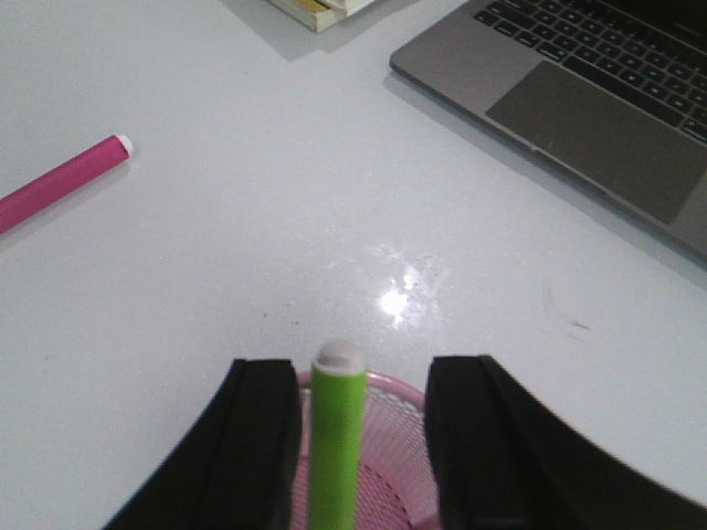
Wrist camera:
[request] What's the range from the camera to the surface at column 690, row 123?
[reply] around 39.0 centimeters
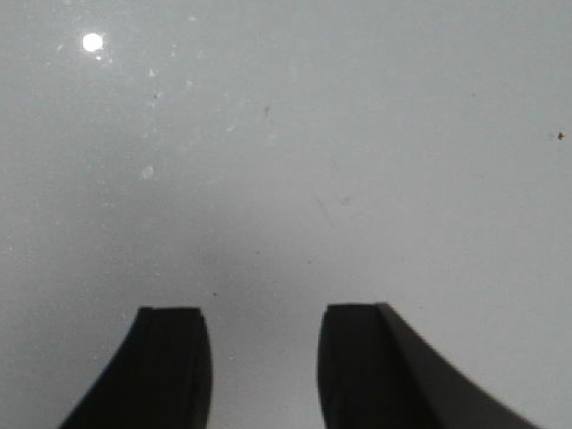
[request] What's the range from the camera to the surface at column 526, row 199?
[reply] around 29.5 centimeters
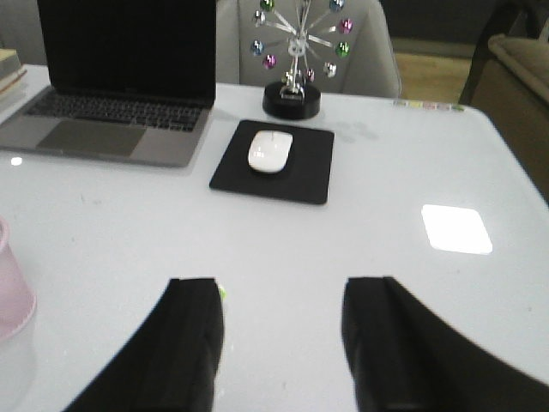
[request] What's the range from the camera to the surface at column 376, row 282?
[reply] around 10.7 centimeters
